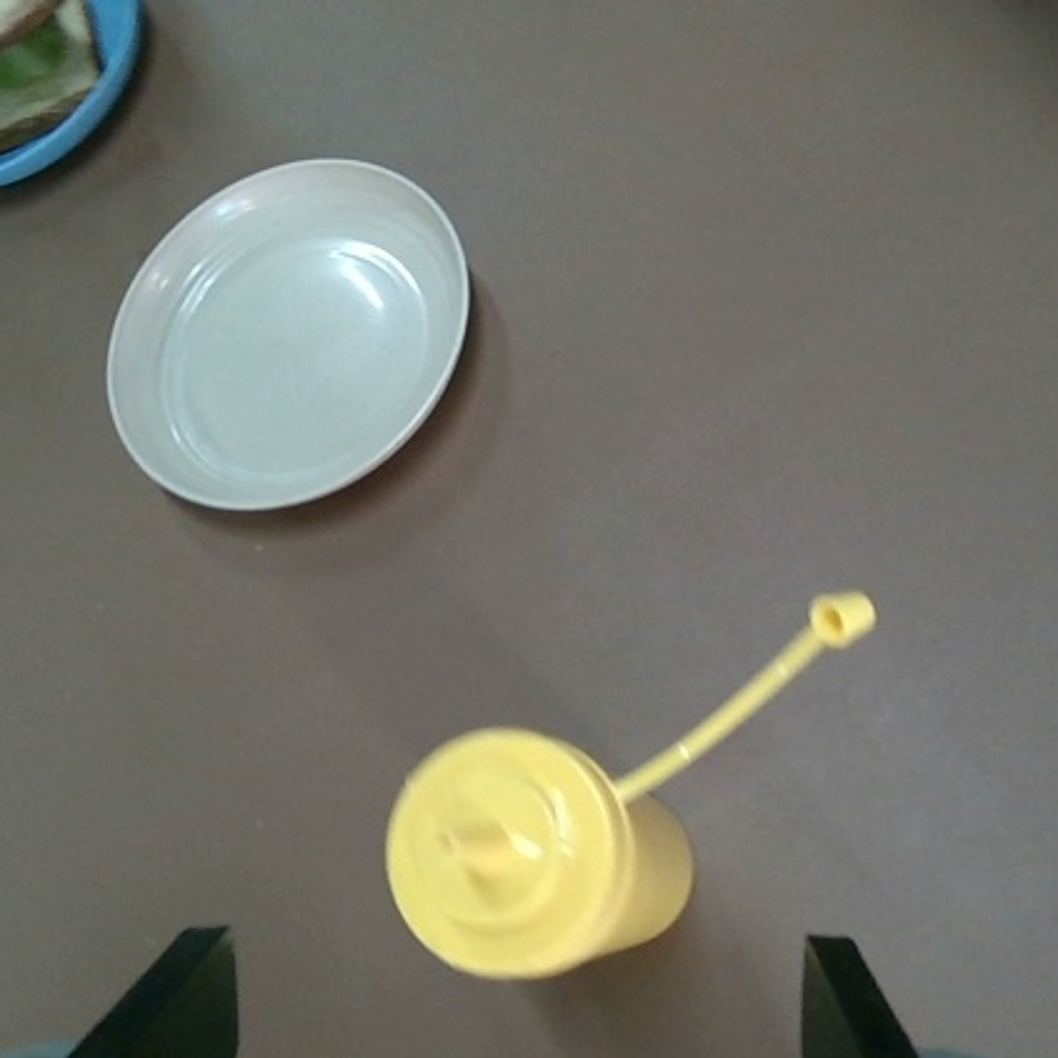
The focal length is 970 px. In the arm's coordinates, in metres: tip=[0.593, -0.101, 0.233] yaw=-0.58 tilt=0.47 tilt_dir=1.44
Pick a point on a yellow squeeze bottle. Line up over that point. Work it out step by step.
Yellow squeeze bottle: at (523, 859)
Going straight down, the gripper lands at: (610, 941)
Error right in the image ≈ -0.020 m
Error up in the image ≈ 0.019 m
Image right, in the arm's axes = (cos(yaw), sin(yaw)) = (cos(-0.58), sin(-0.58)) = (0.836, -0.548)
Image up, in the arm's axes = (-sin(yaw), cos(yaw)) = (0.548, 0.836)
Move = error right × image right + error up × image up = -0.020 × (0.836, -0.548) + 0.019 × (0.548, 0.836) = (-0.006, 0.027) m
Target = tip + move = (0.593, -0.101) + (-0.006, 0.027) = (0.587, -0.074) m
Distance to move = √((-0.006)² + 0.027²) = 0.028 m
Lined up before moving (within 0.02 m)? 0.028 ≥ 0.02, so no
